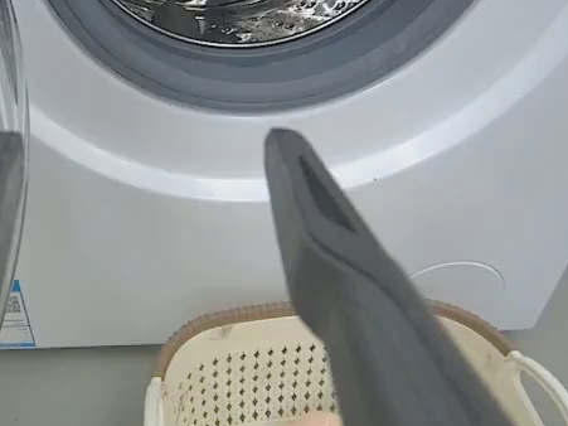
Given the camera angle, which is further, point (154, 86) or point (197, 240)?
point (197, 240)

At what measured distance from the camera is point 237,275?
0.601 metres

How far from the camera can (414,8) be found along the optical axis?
0.466 metres

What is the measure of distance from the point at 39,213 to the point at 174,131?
0.139 m

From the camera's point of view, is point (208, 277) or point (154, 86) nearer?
point (154, 86)

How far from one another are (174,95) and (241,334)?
0.220m

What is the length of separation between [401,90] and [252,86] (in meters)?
0.117

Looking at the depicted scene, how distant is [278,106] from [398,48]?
10.0 cm

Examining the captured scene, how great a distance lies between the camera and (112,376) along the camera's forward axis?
2.189ft

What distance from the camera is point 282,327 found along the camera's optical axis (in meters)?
0.569

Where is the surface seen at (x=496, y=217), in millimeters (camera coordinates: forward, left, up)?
(598, -184, -2)

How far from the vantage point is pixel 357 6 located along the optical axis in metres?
0.497

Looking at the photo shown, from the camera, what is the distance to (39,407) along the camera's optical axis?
632mm

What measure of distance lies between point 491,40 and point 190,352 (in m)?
0.347

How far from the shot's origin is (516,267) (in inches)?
25.72

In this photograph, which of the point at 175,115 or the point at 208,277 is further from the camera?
the point at 208,277

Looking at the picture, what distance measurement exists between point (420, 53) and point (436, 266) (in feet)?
0.746

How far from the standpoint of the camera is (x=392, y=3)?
47.8 cm

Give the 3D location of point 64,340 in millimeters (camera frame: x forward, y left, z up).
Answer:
(638, 228, -136)

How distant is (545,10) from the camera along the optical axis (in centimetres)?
47.7

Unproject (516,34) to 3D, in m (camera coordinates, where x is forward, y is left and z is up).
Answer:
(0.488, -0.173, 0.134)
